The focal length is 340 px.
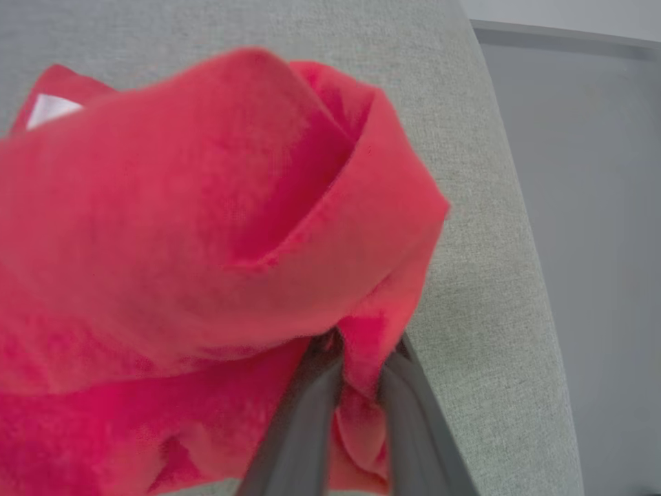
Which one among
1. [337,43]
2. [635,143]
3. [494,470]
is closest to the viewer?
[494,470]

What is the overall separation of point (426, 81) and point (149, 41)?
0.556ft

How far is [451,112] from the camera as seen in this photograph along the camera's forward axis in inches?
8.53

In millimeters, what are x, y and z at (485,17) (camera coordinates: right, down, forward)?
(306, -456, 643)

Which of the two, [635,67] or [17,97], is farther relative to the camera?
[635,67]

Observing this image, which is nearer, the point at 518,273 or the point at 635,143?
the point at 518,273

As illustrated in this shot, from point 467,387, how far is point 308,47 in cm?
22.0

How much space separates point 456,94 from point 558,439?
218 millimetres

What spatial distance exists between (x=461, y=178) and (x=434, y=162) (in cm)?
2.0

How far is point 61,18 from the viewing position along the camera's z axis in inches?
7.75

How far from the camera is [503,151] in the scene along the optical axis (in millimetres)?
218

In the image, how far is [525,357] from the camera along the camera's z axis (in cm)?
18.3

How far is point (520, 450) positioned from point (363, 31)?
0.271m

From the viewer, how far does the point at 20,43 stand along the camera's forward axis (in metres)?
0.188

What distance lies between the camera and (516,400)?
0.577ft

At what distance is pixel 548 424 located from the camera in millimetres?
177

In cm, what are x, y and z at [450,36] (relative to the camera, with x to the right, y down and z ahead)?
(8.9, -15.7, 24.4)

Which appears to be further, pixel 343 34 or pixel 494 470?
pixel 343 34

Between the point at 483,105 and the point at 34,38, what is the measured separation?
0.890ft

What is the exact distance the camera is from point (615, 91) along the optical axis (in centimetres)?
63.8

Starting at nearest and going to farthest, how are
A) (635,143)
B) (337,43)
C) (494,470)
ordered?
(494,470) → (337,43) → (635,143)

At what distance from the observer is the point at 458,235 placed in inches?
7.59

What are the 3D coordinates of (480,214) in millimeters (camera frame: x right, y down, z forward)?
(90, -20, 200)
